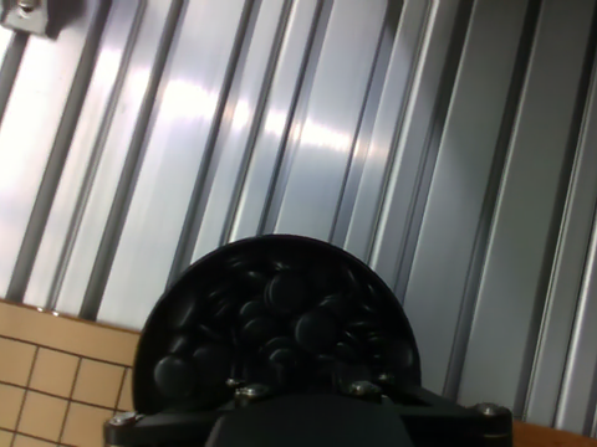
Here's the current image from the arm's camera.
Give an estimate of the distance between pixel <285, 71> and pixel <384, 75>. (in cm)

about 5.8 centimeters

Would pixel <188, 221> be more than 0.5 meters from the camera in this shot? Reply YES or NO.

NO

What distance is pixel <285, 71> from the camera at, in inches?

about 12.7 inches

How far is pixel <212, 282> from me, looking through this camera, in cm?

about 26.1 centimeters

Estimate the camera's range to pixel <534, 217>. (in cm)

about 31.7 centimeters

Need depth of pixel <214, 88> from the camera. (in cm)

about 32.0 centimeters

